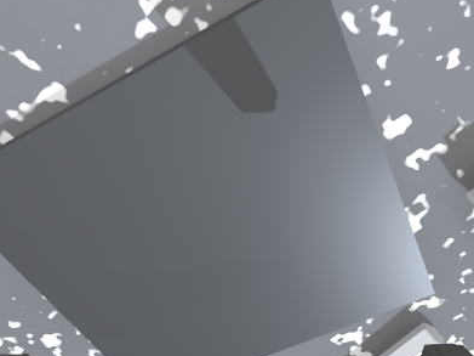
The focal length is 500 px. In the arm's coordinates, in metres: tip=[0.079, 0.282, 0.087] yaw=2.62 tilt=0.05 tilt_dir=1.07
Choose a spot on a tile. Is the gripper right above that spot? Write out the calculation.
Tile: pixel (207, 198)
Where the gripper would land: (215, 238)
Gap right in the image ≈ -0.003 m
Gap up in the image ≈ 0.012 m
Image right, in the arm's axes = (cos(yaw), sin(yaw)) = (cos(2.62), sin(2.62)) = (-0.867, 0.498)
Image up, in the arm's axes = (-sin(yaw), cos(yaw)) = (-0.498, -0.867)
Move = gap right × image right + gap up × image up = -0.003 × (-0.867, 0.498) + 0.012 × (-0.498, -0.867) = (-0.003, -0.012) m
Goal = tip + move = (0.079, 0.282) + (-0.003, -0.012) = (0.076, 0.270) m
Distance to move = √((-0.003)² + (-0.012)²) = 0.012 m
Lined up (within 0.02 m)? 0.012 < 0.02, so yes
